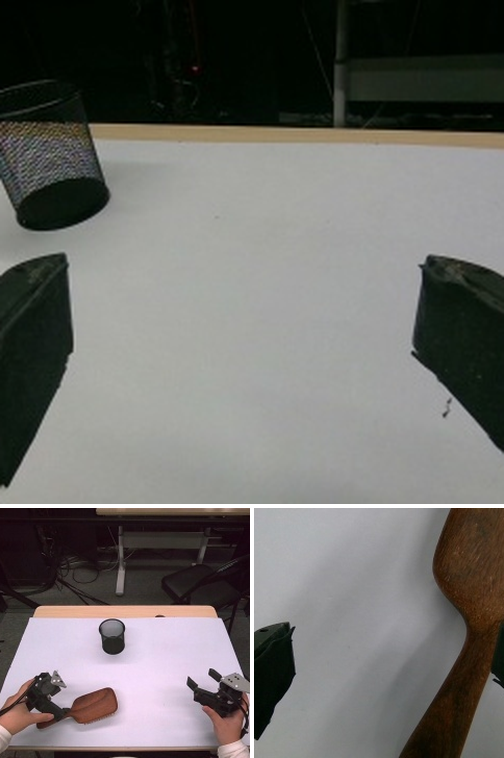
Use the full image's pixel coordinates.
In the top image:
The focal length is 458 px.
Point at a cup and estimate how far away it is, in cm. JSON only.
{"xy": [42, 152], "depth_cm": 33.8}
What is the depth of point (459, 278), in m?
0.082
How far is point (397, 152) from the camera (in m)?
0.396
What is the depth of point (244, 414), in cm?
20.7
